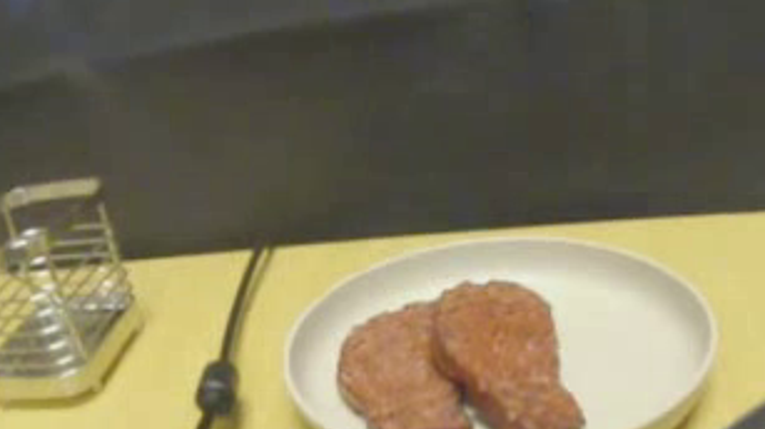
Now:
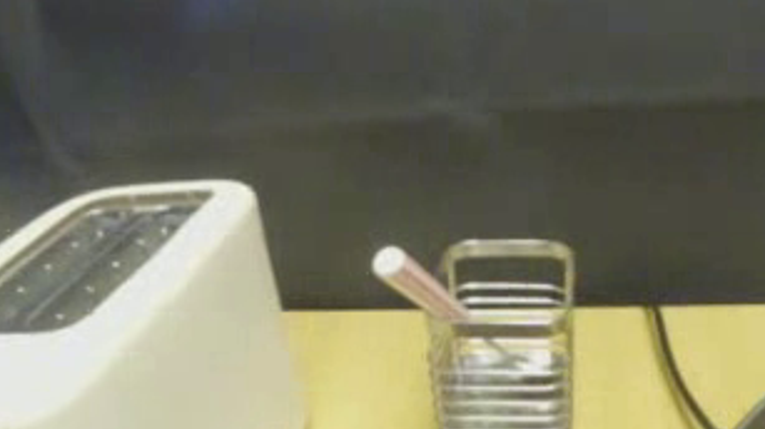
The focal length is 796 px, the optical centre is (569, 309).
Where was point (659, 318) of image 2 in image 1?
[264, 257]
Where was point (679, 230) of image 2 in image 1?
[301, 168]
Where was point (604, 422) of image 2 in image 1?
[152, 357]
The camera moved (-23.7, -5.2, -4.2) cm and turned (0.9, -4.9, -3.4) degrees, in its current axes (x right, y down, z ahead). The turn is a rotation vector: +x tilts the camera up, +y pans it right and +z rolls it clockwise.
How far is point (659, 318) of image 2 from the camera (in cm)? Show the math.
Same point in image 1: (264, 257)
Lens distortion: too large to triangulate
Estimated depth ≈ 59.8 cm
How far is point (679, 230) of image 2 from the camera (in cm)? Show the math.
Same point in image 1: (301, 168)
Lens distortion: too large to triangulate
Estimated depth ≈ 61.9 cm
